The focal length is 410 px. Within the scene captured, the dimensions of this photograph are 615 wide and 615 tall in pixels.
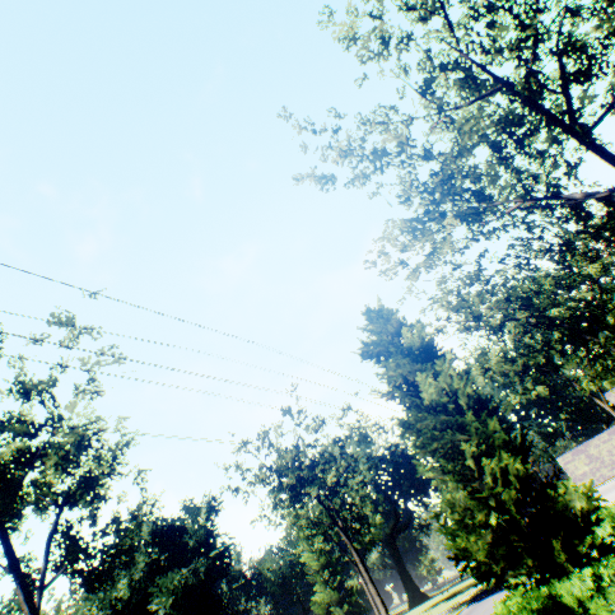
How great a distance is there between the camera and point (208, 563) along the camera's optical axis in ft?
174

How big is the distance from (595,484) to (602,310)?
2514 centimetres

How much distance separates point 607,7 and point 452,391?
17.8 meters

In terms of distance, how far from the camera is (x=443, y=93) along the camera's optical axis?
1898cm

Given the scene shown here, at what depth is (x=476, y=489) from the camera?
2047cm

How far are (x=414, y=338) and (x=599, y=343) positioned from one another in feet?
87.1

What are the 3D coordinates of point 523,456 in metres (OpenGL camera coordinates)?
(9.67, -6.57, -20.26)

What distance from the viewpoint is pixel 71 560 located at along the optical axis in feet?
66.5

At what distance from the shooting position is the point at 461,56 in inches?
628

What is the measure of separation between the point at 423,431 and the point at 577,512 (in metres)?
6.26

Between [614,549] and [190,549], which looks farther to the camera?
[190,549]

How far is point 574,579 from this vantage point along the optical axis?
13524 mm

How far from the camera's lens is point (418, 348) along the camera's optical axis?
24442mm

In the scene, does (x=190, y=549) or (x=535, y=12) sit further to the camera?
(x=190, y=549)

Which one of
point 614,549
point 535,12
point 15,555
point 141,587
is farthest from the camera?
point 141,587

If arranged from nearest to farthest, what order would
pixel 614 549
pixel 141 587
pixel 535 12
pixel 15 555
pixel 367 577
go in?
pixel 535 12 < pixel 614 549 < pixel 15 555 < pixel 367 577 < pixel 141 587

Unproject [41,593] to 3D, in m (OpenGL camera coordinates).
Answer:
(-12.91, -13.67, -19.91)

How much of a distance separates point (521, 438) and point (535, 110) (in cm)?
1500

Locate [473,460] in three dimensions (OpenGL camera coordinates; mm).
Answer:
(7594, -6964, -20680)

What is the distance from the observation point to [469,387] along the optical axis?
22280 mm

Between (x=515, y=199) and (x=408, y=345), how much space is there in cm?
1006

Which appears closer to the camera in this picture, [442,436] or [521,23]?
[521,23]

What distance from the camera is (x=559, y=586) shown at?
14315 millimetres
